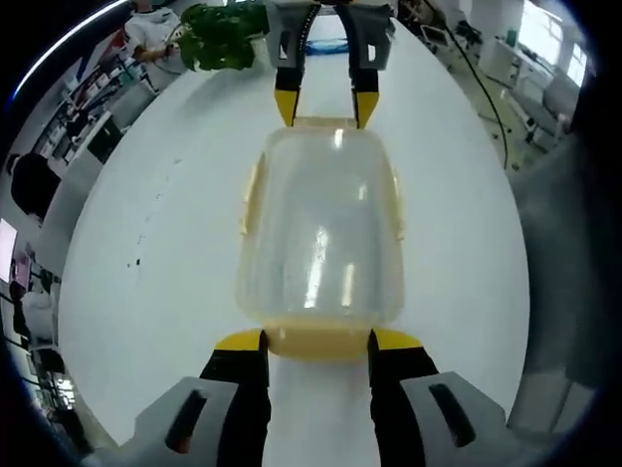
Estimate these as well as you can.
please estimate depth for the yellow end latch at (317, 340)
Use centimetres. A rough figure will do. About 11 centimetres
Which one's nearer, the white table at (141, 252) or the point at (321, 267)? The point at (321, 267)
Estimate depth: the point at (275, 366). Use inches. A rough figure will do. About 7 inches
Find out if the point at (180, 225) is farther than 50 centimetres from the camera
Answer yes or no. No
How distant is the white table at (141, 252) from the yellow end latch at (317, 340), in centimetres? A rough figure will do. About 33 centimetres
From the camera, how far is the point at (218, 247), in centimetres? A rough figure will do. About 25 centimetres
